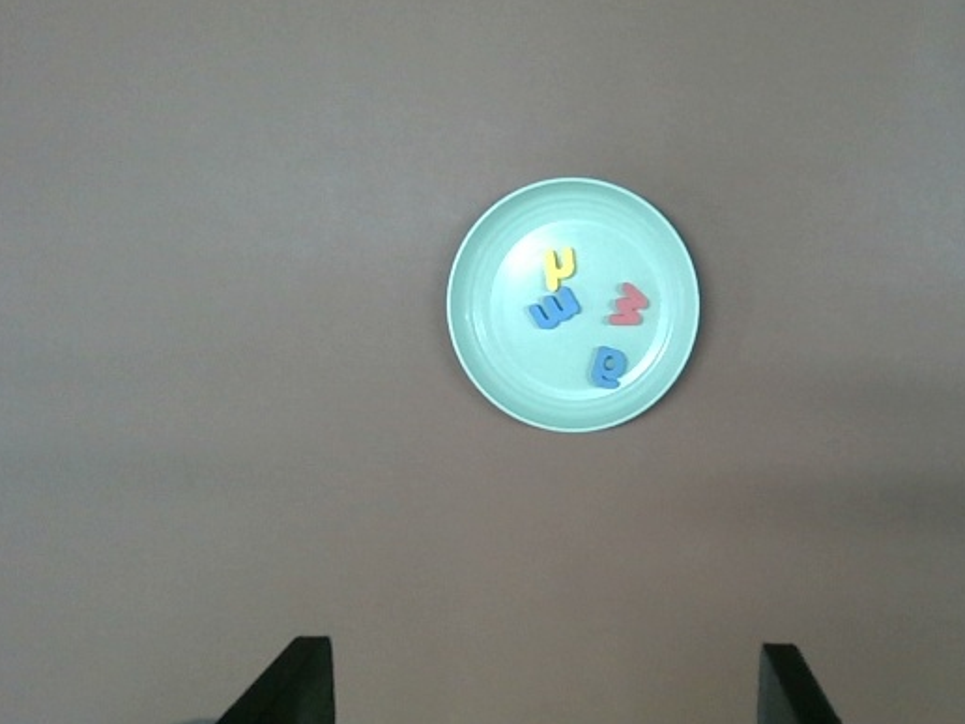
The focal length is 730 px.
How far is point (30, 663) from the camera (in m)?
0.68
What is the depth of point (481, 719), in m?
0.67
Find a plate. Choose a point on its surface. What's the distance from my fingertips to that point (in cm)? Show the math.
Where the fingertips would meet: at (547, 678), depth: about 16.4 cm
Plate: at (573, 298), depth: about 58.9 cm
Forward = object depth - fingertip depth = 58.9 - 16.4 = 42.5 cm
Right of the fingertips: about -0.6 cm
Down from the fingertips: about -14.8 cm
Distance = sqrt(forward^2 + right^2 + down^2) = sqrt(42.5^2 + (-0.6)^2 + (-14.8)^2) = 45.0 cm
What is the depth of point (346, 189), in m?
0.59
